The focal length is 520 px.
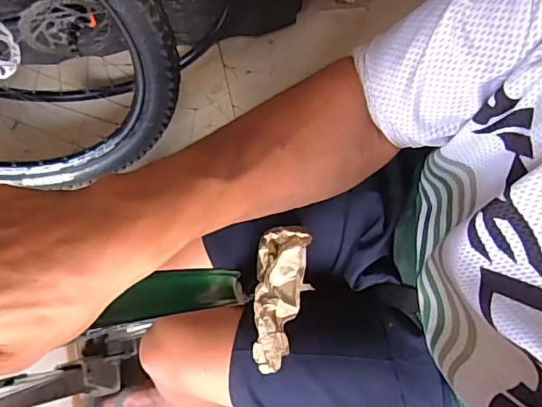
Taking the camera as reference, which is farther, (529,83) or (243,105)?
(243,105)

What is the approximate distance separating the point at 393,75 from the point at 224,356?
347 mm

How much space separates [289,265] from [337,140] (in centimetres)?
22.2

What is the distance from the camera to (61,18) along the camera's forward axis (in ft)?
2.713

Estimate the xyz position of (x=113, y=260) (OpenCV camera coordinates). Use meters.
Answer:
(-0.079, 0.029, 0.258)

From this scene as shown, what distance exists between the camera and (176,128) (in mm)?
1160

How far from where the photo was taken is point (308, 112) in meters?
0.348

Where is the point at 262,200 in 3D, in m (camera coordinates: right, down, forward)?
(-0.006, -0.002, 0.330)

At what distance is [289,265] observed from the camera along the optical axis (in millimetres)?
542

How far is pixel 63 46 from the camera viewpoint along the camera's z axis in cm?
89.9

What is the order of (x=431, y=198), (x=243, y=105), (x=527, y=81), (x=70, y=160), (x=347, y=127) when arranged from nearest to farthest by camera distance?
1. (x=527, y=81)
2. (x=347, y=127)
3. (x=431, y=198)
4. (x=70, y=160)
5. (x=243, y=105)

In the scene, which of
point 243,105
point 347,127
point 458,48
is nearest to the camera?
point 458,48

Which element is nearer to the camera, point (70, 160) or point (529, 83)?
point (529, 83)

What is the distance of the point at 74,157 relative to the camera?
1.038 meters

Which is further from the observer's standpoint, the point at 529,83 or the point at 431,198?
the point at 431,198

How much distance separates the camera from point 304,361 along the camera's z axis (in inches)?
20.88

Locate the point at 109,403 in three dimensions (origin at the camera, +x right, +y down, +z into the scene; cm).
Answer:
(-29.7, 36.8, 94.5)

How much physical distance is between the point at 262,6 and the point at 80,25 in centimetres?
39.5

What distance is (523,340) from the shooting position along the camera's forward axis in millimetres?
281

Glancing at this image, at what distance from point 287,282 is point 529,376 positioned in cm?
27.7

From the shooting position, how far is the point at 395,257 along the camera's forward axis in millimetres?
553

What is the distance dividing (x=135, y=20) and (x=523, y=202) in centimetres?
61.4

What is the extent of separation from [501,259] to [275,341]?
272 millimetres
